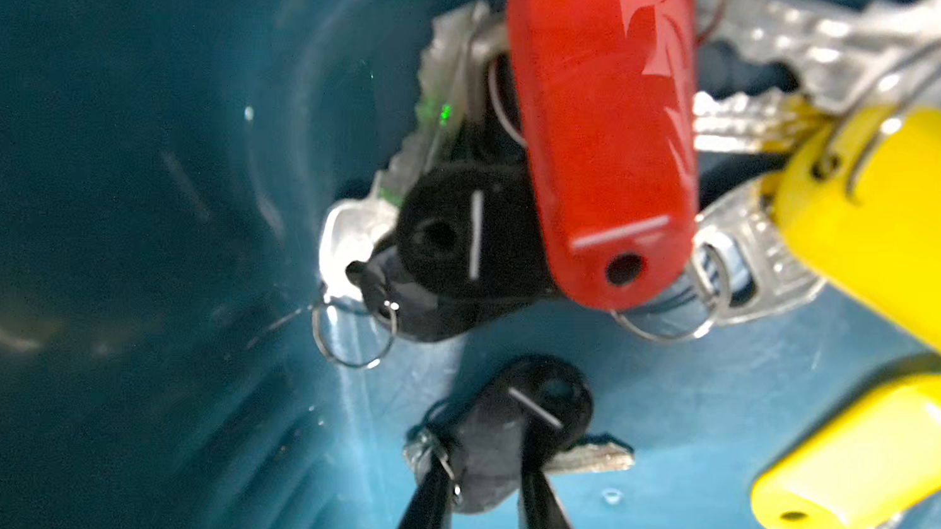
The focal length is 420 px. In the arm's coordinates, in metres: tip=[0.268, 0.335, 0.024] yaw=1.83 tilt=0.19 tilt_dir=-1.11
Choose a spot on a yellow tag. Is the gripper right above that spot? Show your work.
Yellow tag: at (903, 444)
Spot straight below the gripper: (504, 468)
Error right in the picture ≈ 0.075 m
Error up in the picture ≈ 0.022 m
Picture right, in the arm's axes = (cos(yaw), sin(yaw)) = (cos(1.83), sin(1.83)) = (-0.256, 0.967)
Picture up, in the arm's axes = (-sin(yaw), cos(yaw)) = (-0.967, -0.256)
Move = error right × picture right + error up × picture up = 0.075 × (-0.256, 0.967) + 0.022 × (-0.967, -0.256) = (-0.040, 0.067) m
New position = tip + move = (0.268, 0.335) + (-0.040, 0.067) = (0.228, 0.402) m
Distance to move = √((-0.040)² + 0.067²) = 0.078 m
Lined up (within 0.02 m)? 0.078 ≥ 0.02, so no
